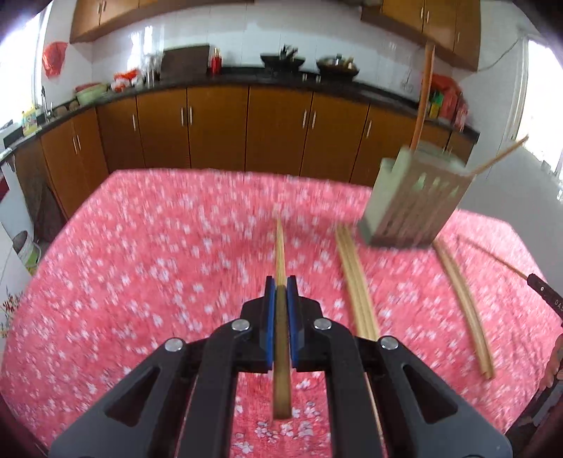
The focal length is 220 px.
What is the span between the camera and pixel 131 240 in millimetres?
238

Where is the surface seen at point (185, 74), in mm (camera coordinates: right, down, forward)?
(-772, -1264, 1292)

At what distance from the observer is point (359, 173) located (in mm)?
1488

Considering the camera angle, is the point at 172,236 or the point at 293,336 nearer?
the point at 293,336

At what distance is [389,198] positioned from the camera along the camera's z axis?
0.765 ft

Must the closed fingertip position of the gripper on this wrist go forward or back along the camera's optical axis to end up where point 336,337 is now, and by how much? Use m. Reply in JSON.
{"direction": "back", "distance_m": 0.060}

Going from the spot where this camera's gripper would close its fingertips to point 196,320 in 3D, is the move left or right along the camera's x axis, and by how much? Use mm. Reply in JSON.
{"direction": "left", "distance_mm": 78}

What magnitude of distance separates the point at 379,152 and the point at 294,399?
1.577 m

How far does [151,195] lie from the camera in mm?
315

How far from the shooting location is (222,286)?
0.213 metres

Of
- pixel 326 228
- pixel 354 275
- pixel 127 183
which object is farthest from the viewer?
pixel 127 183

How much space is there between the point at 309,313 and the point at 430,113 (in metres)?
2.186

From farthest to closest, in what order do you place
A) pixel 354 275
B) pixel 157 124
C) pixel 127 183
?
pixel 157 124
pixel 127 183
pixel 354 275

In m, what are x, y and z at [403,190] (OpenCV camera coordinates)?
(0.142, -0.046, 0.219)

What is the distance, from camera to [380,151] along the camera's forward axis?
1.366 m

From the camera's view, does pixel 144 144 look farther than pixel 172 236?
Yes

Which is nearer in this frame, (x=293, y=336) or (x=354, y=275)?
(x=293, y=336)

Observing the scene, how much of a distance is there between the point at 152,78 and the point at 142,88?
1.326 feet

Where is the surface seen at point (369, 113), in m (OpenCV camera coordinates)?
(0.579, -0.760, 1.177)

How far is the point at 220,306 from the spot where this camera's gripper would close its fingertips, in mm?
96

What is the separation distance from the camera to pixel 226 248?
253mm

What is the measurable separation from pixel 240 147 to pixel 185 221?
117.1 cm

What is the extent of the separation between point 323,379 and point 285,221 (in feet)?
0.686

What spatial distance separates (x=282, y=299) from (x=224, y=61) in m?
1.902

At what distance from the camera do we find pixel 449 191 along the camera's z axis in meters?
0.215

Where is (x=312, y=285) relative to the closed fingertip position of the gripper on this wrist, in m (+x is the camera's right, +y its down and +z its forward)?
(0.034, 0.025, 0.097)

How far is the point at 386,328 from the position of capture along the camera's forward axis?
19.1 centimetres
